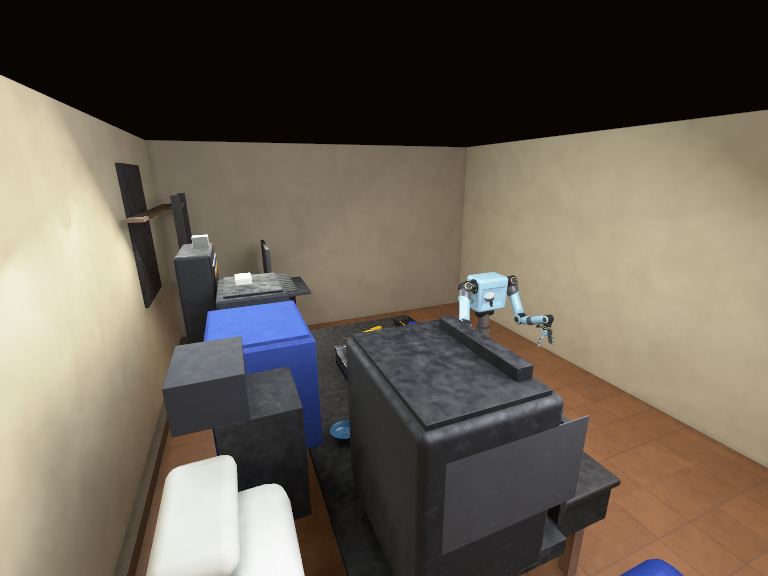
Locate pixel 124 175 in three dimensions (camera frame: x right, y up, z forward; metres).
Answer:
(-2.180, 0.945, 3.096)

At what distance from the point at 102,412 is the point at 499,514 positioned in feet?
7.231

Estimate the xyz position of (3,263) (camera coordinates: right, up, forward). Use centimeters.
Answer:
(-144.6, 9.3, 140.0)

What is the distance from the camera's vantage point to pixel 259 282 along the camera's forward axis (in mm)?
2915

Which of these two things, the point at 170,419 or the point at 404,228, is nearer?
the point at 170,419

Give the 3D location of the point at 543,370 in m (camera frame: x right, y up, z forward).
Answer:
(1.851, -0.957, 4.277)

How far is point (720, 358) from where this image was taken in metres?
3.025

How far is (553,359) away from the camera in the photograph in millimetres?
4529

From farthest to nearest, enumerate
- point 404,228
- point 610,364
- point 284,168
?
point 404,228, point 284,168, point 610,364

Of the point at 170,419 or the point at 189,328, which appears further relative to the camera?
the point at 189,328

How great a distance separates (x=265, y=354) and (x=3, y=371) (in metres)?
0.927

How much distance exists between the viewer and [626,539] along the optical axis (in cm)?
229.2

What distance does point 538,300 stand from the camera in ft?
15.782

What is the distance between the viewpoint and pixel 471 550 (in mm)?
1191

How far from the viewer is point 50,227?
1.795 m

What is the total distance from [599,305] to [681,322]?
79.8 cm

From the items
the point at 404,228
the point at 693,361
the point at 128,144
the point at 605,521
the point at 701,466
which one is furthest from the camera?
the point at 404,228

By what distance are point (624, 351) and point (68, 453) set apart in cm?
445.2

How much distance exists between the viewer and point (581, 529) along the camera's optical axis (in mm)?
1998

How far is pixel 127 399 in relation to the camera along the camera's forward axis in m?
2.569

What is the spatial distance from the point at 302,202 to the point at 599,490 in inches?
178.16

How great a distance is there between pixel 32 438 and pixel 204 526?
913 millimetres
